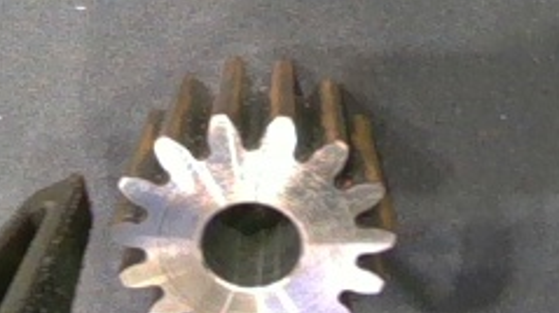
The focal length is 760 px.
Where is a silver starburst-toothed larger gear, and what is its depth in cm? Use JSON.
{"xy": [249, 232], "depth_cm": 12.1}
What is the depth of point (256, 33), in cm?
12.2
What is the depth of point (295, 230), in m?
0.115
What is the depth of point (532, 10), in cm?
11.9
